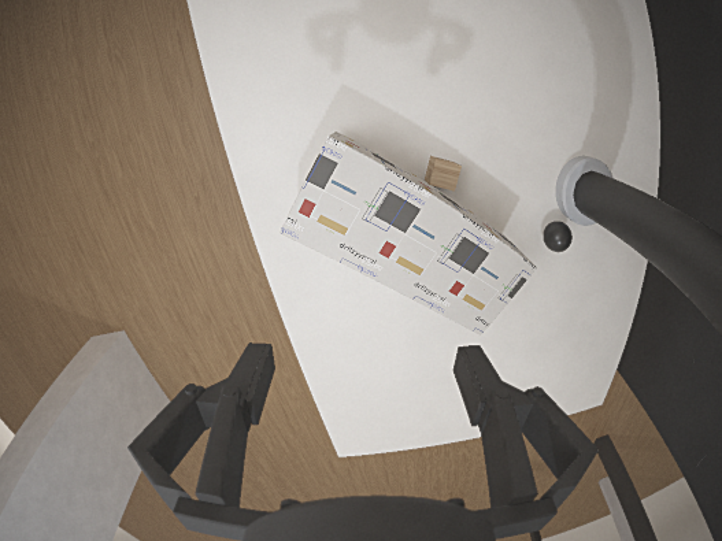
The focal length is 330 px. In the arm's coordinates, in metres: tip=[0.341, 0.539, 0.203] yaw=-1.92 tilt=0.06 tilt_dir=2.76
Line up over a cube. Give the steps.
Cube: pixel (443, 173)
Spot straight below the gripper: (361, 226)
Error right in the image: about 0.086 m
Error up in the image: about 0.039 m
Image right, in the arm's axes = (cos(yaw), sin(yaw)) = (cos(-1.92), sin(-1.92)) = (-0.342, -0.940)
Image up, in the arm's axes = (-sin(yaw), cos(yaw)) = (0.940, -0.342)
Move = error right * image right + error up * image up = 0.086 * (-0.342, -0.940) + 0.039 * (0.940, -0.342) = (0.007, -0.094) m
Target = tip + move = (0.341, 0.539) + (0.007, -0.094) = (0.348, 0.445) m
Length of the move = sqrt(0.007^2 + (-0.094)^2) = 0.094 m
Lined up already (within 0.02 m)? 0.094 >= 0.02, so no
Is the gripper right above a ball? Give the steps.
Ball: pixel (556, 236)
Spot straight below the gripper: (361, 226)
Error right in the image: about 0.238 m
Error up in the image: about -0.020 m
Image right, in the arm's axes = (cos(yaw), sin(yaw)) = (cos(-1.92), sin(-1.92)) = (-0.342, -0.940)
Image up, in the arm's axes = (-sin(yaw), cos(yaw)) = (0.940, -0.342)
Move = error right * image right + error up * image up = 0.238 * (-0.342, -0.940) + (-0.020) * (0.940, -0.342) = (-0.100, -0.217) m
Target = tip + move = (0.341, 0.539) + (-0.100, -0.217) = (0.241, 0.322) m
Length of the move = sqrt((-0.100)^2 + (-0.217)^2) = 0.239 m
Lined up (within 0.02 m)? 0.239 >= 0.02, so no
